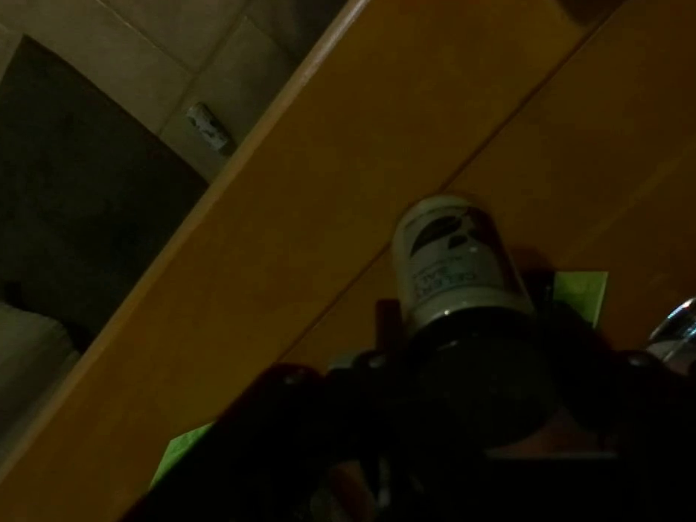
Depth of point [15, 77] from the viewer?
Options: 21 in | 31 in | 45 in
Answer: 45 in
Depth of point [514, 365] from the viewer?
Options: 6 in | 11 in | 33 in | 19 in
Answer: 6 in
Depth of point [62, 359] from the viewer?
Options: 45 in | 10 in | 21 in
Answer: 45 in
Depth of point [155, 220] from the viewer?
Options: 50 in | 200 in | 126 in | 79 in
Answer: 50 in
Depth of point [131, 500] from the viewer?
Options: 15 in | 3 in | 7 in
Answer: 15 in
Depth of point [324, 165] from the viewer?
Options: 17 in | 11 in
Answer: 11 in
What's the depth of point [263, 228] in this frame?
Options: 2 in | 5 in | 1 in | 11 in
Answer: 11 in
